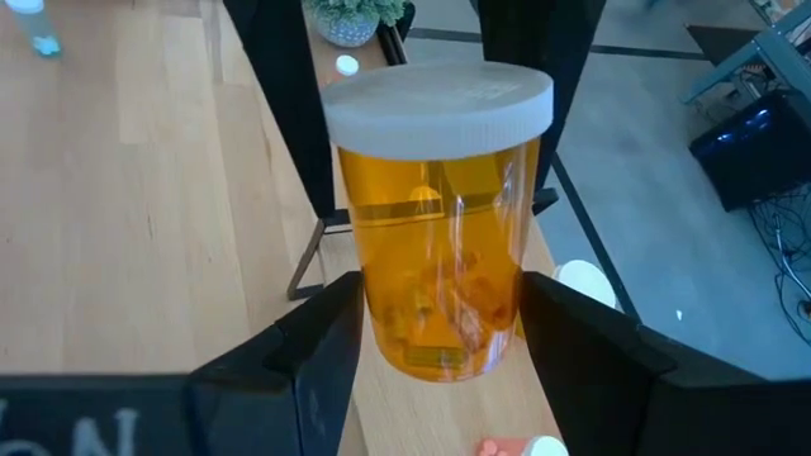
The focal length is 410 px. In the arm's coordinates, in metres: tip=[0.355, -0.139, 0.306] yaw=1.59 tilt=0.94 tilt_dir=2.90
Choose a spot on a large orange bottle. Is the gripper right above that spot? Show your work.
Large orange bottle: at (441, 247)
Where the gripper would land: (442, 296)
Offset right in the picture ≈ -0.012 m
Offset up in the picture ≈ -0.001 m
Picture right, in the arm's axes = (cos(yaw), sin(yaw)) = (cos(1.59), sin(1.59)) = (-0.019, 1.000)
Picture up, in the arm's axes = (-sin(yaw), cos(yaw)) = (-1.000, -0.019)
Move = offset right × picture right + offset up × picture up = -0.012 × (-0.019, 1.000) + (-0.001) × (-1.000, -0.019) = (0.001, -0.012) m
Goal = tip + move = (0.355, -0.139) + (0.001, -0.012) = (0.356, -0.151) m
Length of the move = √(0.001² + (-0.012)²) = 0.012 m
Lined up (within 0.02 m)? 0.012 < 0.02, so yes
